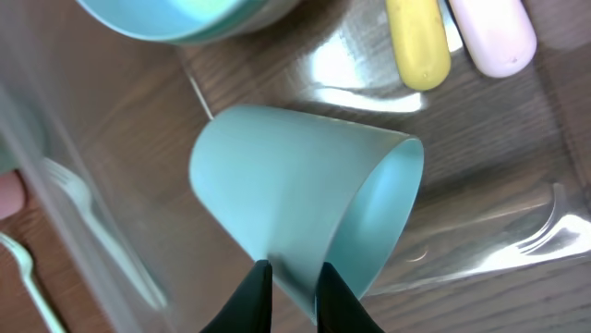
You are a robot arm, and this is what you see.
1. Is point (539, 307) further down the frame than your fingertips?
yes
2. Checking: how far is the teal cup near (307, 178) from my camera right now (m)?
~0.095 meters
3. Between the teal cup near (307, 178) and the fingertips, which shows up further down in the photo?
the fingertips
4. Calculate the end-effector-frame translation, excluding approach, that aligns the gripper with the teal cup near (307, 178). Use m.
right: 0.004 meters / up: 0.027 meters
